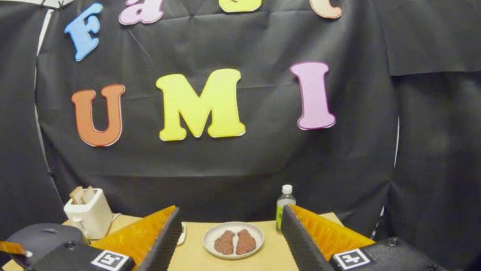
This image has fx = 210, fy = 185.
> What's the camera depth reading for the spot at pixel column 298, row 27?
29.8 in
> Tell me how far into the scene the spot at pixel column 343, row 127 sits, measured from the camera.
31.5 in
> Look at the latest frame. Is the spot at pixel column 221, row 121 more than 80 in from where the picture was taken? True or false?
False
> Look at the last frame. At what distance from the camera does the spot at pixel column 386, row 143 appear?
31.2 in
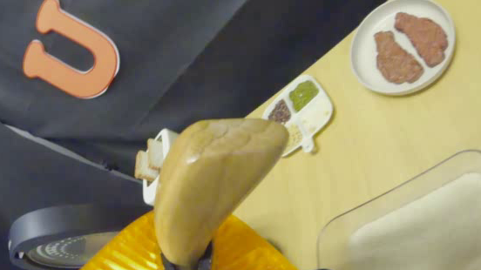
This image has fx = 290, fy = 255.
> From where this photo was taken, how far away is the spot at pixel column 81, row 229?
8.8 in
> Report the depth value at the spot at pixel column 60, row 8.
20.8 in
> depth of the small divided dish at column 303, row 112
22.4 in
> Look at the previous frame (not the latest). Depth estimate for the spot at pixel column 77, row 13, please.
24.1 in
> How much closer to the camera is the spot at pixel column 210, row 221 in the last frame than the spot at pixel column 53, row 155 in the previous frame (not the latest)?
23.9 in
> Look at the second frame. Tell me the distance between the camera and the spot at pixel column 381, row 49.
17.7 in
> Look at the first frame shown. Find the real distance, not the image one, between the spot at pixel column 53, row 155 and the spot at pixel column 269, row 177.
42.8 in
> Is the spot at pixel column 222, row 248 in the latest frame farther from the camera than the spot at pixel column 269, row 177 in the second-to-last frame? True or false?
False
